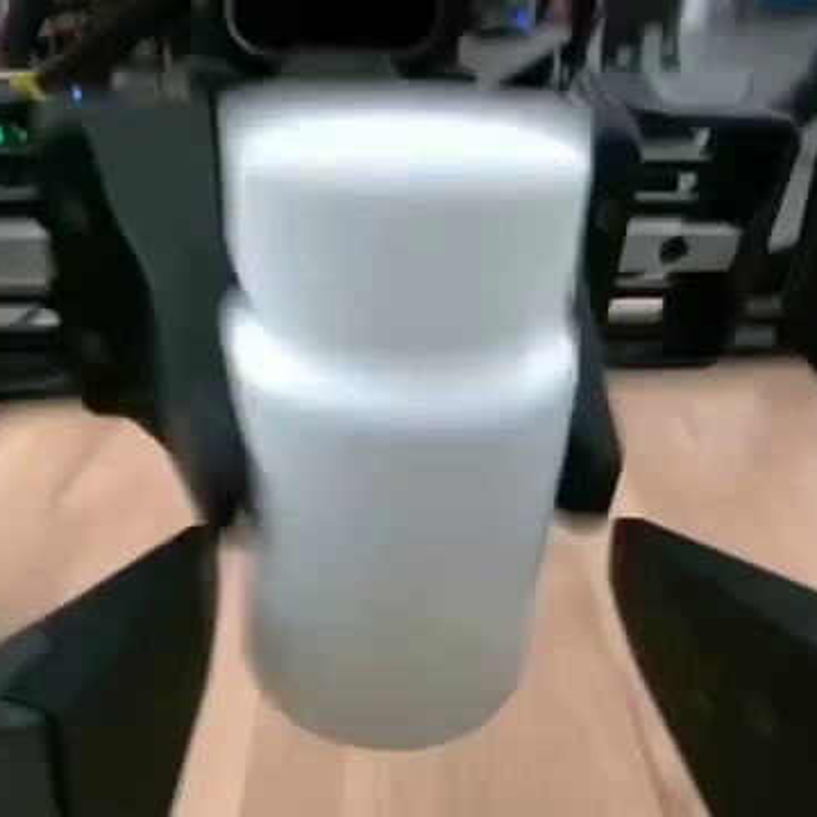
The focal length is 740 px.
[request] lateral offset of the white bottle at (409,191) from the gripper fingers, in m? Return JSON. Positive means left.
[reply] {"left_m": 0.005}
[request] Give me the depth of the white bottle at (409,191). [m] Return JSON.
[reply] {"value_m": 0.058}
